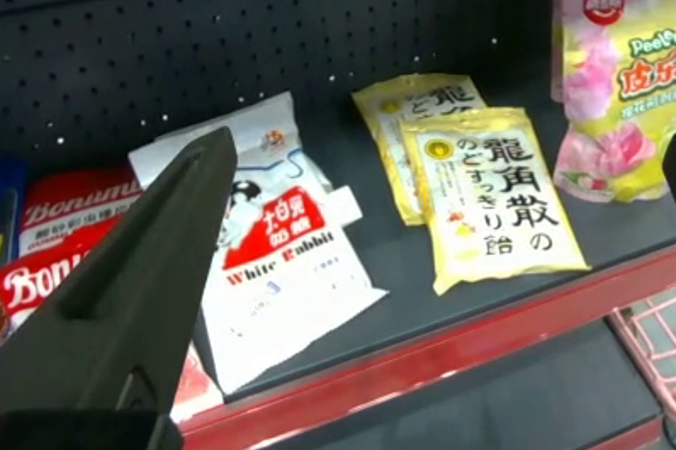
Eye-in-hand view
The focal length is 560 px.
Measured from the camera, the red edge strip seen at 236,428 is 39.8 cm away.
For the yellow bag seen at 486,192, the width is 12.3 cm.
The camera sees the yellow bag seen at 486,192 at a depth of 49.2 cm.
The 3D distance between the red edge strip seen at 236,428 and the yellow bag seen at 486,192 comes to 27.0 cm.
